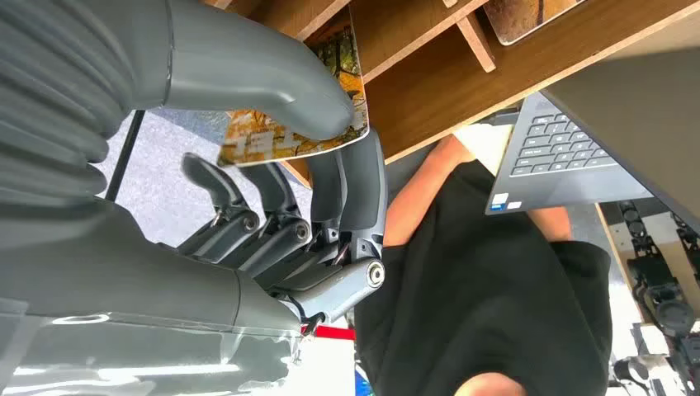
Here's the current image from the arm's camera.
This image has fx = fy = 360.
Distance from point x=584, y=275 to point x=590, y=312? (Unit: centimeters) A rough figure will do. Just the number.
Answer:
6
From where this photo was taken, how far away is point x=584, y=275? (Unit: centimeters) A rough figure will do. Just the number.
Answer:
56
What's the depth of point x=590, y=312 in this frame? (Unit: centimeters) A rough figure will do. Just the number.
Answer:
54
